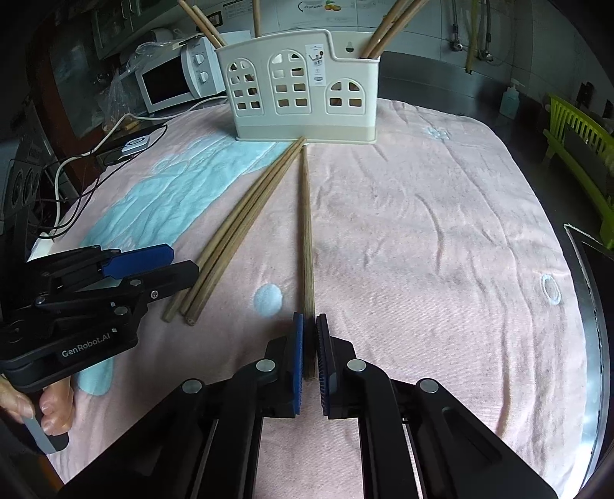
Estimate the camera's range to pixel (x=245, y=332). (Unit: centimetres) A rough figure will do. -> 13 centimetres
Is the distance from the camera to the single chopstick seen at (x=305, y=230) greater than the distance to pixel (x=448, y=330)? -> Yes
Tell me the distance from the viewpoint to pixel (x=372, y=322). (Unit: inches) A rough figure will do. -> 5 inches
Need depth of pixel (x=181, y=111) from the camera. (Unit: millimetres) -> 633 millimetres
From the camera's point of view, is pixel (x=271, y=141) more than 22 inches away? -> No
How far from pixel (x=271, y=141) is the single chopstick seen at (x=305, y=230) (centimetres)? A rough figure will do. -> 18 centimetres
